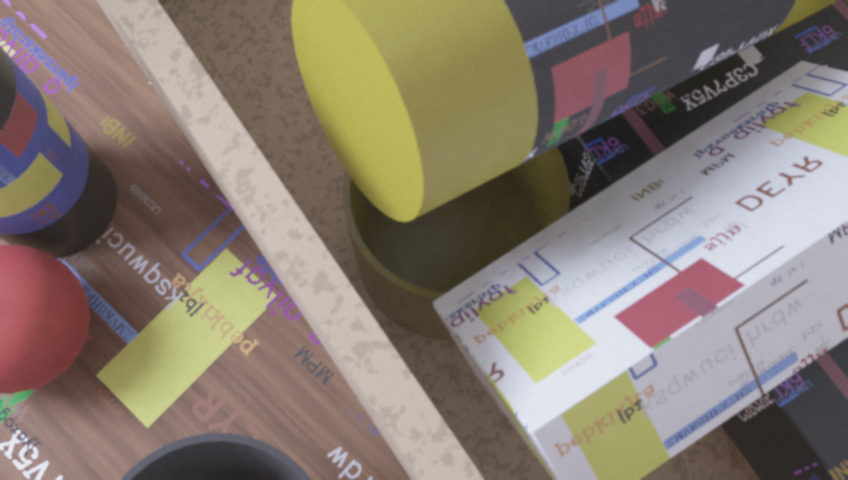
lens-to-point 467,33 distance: 24.0 cm
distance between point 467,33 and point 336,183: 21.1 cm
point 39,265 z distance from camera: 38.1 cm
